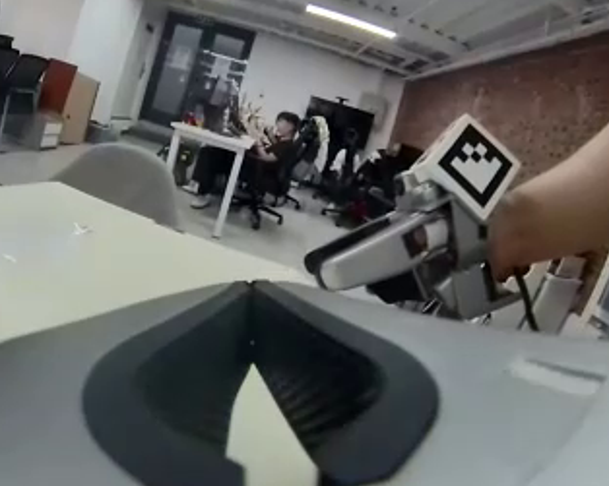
Question: closer to camera: pixel (187,200) or pixel (470,55)? Tell me briefly.
Answer: Pixel (187,200), I think.

Question: Can you tell how far pixel (258,97) is from the camera? Tell me briefly.
Answer: The camera is 411 cm from pixel (258,97).

Question: What's the camera depth reading for pixel (431,119)? Tell me briefly.
Answer: The camera is 422 cm from pixel (431,119).

Question: Depth estimate for pixel (350,144), please. Tell me briefly.
Answer: The camera is 376 cm from pixel (350,144).

Question: For this image, determine the depth of pixel (394,43). Tell me briefly.
Answer: Pixel (394,43) sits about 384 cm away.

Question: What's the depth to pixel (320,49)? Tell me briefly.
Answer: I'd say 399 cm.

